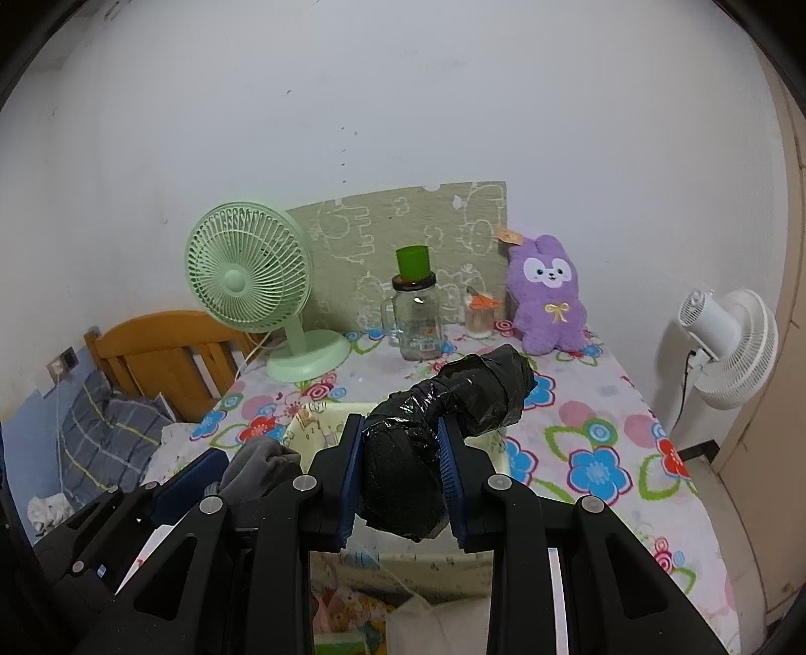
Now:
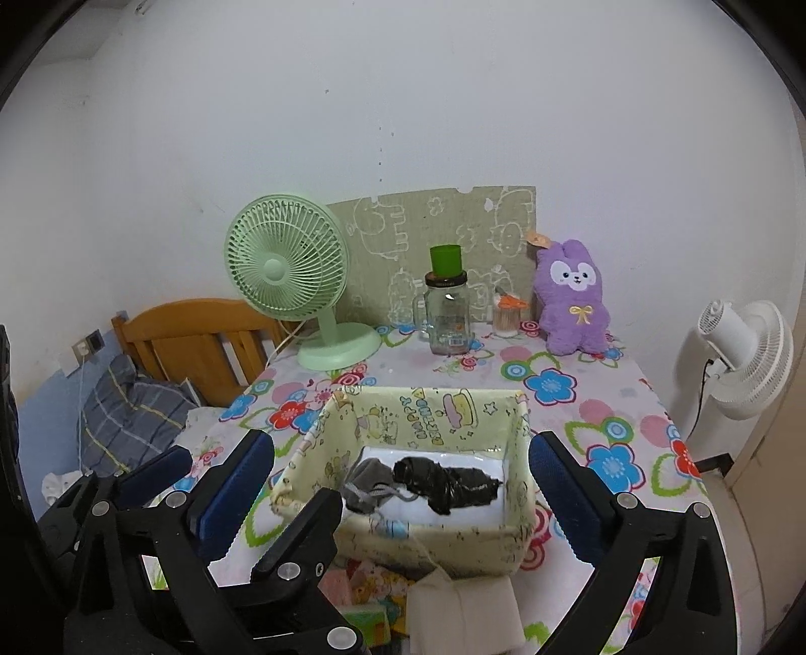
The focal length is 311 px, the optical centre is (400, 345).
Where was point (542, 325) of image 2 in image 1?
[517, 325]
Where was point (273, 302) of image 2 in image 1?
[235, 314]
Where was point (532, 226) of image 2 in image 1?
[503, 223]
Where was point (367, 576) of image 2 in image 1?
[345, 601]
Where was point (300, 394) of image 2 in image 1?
[269, 408]
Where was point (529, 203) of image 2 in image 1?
[499, 199]
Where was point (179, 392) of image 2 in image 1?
[153, 407]
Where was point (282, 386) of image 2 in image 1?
[251, 400]
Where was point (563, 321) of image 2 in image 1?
[538, 320]
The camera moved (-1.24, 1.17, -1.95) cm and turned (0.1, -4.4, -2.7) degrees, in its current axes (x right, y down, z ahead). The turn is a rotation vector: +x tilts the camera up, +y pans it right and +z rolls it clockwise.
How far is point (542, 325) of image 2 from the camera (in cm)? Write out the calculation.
Match in image 1: (517, 325)
Lens distortion: too large to triangulate
Depth by eye ≈ 50.9 cm
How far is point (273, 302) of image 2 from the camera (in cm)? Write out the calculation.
Match in image 1: (235, 314)
Lens distortion: too large to triangulate
Depth by eye ≈ 46.1 cm
